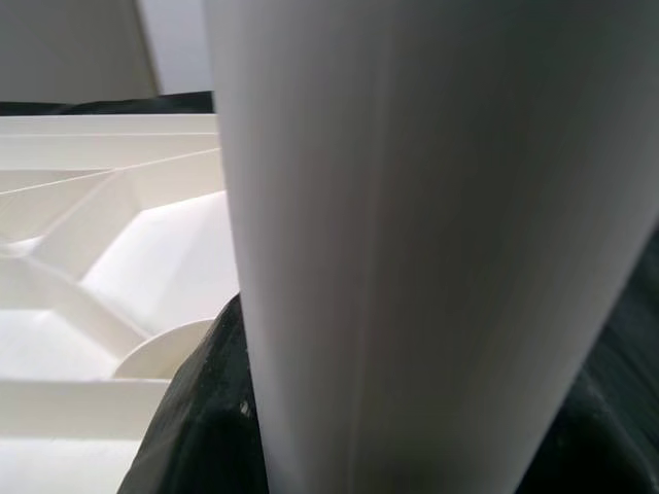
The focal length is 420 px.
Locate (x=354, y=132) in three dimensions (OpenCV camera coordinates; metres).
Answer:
(0.003, -0.012, 0.045)

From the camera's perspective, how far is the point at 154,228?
25.3 cm

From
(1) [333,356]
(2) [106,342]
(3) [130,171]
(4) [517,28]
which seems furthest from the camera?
(3) [130,171]

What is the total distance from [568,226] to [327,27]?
35 mm

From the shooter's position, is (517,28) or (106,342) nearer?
(517,28)

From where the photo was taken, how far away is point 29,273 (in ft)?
0.659

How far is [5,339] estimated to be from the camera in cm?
16.4

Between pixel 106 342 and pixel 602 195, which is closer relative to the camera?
pixel 602 195

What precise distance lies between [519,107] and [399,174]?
0.045 ft

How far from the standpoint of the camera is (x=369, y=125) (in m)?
0.045

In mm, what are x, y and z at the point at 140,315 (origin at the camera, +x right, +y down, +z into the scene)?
(-82, 32, 179)

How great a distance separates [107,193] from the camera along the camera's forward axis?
0.840 feet

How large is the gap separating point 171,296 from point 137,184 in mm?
114

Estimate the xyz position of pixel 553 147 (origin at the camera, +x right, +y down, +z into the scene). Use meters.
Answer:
(0.023, -0.010, 0.044)

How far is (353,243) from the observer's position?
2.02 inches

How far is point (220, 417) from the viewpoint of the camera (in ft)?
0.189

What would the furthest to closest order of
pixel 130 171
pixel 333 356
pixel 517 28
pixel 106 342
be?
pixel 130 171, pixel 106 342, pixel 333 356, pixel 517 28

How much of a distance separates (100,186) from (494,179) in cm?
26.4

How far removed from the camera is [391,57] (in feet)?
0.137

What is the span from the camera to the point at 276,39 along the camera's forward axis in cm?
4.4

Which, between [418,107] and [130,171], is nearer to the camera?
[418,107]

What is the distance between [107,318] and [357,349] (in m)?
0.157

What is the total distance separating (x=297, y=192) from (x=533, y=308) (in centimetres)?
3.4
